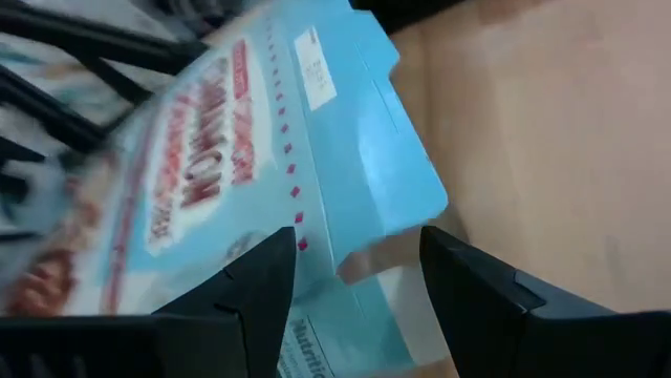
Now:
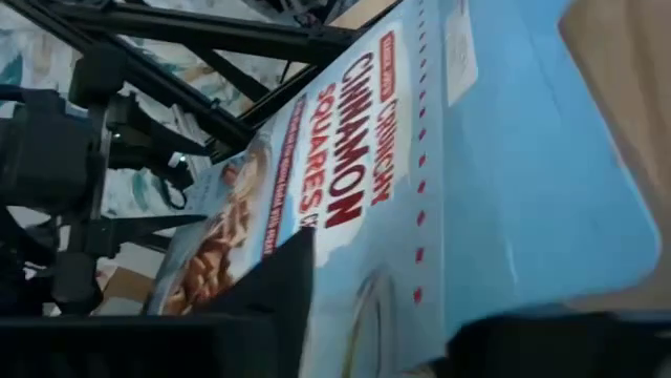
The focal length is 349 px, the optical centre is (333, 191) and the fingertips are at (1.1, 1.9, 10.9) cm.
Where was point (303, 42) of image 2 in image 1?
[165, 54]
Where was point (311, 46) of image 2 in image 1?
[173, 59]
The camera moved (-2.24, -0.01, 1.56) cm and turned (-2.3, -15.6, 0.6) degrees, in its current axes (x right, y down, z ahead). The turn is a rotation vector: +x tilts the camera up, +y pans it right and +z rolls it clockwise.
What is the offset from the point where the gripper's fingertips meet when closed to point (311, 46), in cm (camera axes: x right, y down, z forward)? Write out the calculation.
Match in image 1: (173, 59)
Lens distortion: small, but the shift is too small to rely on once the turn is undone
Estimated depth ≈ 28.3 cm
Right of the camera = (x - centre x) * depth / focal length = (311 - 333) * 28.3 / 349 = -1.8 cm
Down from the camera = (y - centre y) * depth / focal length = (46 - 191) * 28.3 / 349 = -11.8 cm
Offset = (right, down, depth) - fingertips = (-1.8, -11.8, 28.3) - (1.1, 1.9, 10.9) = (-2.9, -13.7, 17.4) cm
Is that point where the fingertips would close? no
